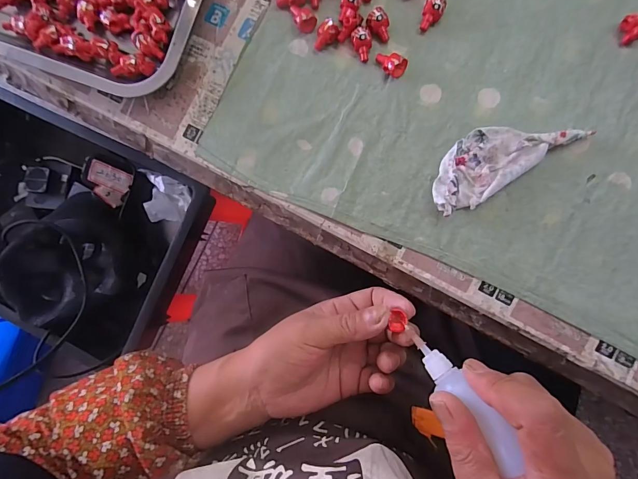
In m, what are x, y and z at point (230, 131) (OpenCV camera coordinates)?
(-0.078, -0.095, 0.317)

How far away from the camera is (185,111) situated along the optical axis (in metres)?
0.325

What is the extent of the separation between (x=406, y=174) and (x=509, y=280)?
117mm

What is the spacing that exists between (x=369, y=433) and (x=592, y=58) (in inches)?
13.98

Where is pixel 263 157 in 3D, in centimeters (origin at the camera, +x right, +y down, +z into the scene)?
(-4.8, -7.0, 31.1)

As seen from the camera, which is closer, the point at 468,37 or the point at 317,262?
the point at 468,37

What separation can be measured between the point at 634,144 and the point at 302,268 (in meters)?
0.317

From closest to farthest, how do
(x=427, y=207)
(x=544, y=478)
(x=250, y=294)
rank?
(x=544, y=478), (x=427, y=207), (x=250, y=294)

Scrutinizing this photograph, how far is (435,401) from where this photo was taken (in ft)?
0.702

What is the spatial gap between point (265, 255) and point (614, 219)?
33.1cm

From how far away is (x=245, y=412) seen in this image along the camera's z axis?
0.903 ft

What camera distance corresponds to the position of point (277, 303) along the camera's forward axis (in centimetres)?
40.9

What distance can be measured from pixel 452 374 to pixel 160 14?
0.374 metres

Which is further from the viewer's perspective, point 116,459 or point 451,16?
point 451,16

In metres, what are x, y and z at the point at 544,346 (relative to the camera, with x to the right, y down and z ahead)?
(0.179, 0.085, 0.283)

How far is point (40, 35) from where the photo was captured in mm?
322

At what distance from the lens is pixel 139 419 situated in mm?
259

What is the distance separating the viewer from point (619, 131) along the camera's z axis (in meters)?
0.280

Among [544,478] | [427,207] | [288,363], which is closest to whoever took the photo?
[544,478]

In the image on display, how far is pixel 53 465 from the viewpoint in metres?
0.270

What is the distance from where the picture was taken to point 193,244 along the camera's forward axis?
582 mm

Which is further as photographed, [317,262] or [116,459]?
[317,262]

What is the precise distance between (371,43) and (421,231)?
16.5cm
